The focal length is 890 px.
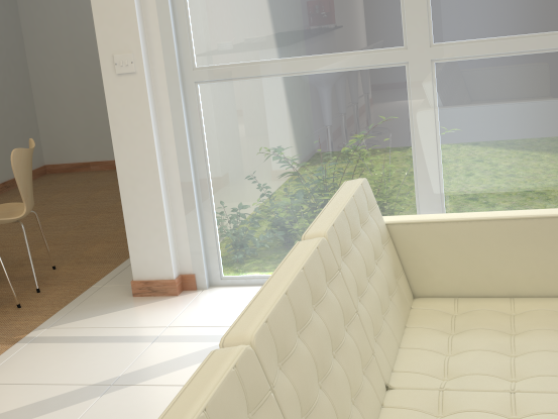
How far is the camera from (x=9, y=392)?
4035 millimetres

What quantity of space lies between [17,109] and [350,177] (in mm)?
5570

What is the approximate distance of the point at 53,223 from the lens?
7383 mm

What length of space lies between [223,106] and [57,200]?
385cm

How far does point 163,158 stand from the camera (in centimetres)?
505

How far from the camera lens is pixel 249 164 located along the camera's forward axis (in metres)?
5.01

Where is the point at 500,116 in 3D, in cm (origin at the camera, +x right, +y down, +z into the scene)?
(114, -48, 461)

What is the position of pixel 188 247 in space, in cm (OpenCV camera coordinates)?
(-53, 22, 516)

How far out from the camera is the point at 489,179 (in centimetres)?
471

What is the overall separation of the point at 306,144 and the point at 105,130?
5144 mm

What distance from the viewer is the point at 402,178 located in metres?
4.82

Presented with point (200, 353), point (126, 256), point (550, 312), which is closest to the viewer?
point (550, 312)

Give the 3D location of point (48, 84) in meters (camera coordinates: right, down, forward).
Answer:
(-2.49, -1.36, 9.62)

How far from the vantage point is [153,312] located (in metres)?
4.90

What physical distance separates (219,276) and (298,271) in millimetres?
3003

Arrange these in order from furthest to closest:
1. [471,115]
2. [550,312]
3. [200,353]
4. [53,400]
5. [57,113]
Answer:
[57,113] > [471,115] > [200,353] > [53,400] > [550,312]

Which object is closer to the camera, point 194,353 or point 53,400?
point 53,400

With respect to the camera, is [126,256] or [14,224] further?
[14,224]

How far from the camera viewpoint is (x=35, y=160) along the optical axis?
31.8 ft

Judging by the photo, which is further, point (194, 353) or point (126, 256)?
point (126, 256)

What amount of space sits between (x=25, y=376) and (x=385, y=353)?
2.14 meters

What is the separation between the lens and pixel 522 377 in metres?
2.66

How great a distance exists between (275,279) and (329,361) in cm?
25
